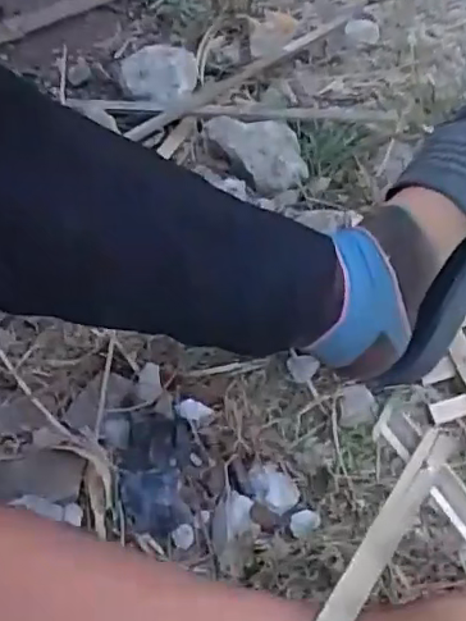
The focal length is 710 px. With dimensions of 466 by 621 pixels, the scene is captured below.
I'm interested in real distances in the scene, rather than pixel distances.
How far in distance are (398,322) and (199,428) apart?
0.17 meters

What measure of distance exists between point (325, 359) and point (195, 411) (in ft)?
0.36

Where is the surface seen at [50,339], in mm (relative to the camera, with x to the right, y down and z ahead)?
(-158, 25, 616)

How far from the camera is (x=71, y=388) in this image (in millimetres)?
588

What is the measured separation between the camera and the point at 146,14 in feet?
2.70

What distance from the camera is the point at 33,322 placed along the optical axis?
0.62 meters

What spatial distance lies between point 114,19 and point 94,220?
53.0 centimetres

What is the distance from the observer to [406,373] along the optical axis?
0.55m

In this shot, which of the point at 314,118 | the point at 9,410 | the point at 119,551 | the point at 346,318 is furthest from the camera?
the point at 314,118

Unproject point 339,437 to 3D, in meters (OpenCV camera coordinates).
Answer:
(0.079, 0.093, 0.531)

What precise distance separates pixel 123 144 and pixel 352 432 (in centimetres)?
27.6

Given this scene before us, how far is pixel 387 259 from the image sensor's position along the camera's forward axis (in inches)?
19.23

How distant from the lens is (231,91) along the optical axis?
0.73 metres

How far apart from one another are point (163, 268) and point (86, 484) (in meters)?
0.20

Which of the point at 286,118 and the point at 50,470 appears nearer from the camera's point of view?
the point at 50,470

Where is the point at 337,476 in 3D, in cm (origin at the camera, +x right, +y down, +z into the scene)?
(7.4, 11.8, 51.6)

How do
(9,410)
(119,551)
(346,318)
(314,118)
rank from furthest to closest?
(314,118)
(9,410)
(346,318)
(119,551)

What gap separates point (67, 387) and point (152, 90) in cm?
32.3

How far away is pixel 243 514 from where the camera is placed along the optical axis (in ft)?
1.68

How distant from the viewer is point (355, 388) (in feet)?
1.83

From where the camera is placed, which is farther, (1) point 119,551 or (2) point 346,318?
(2) point 346,318

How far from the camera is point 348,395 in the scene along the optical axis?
55.6 centimetres

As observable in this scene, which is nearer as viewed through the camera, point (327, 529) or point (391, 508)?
point (391, 508)
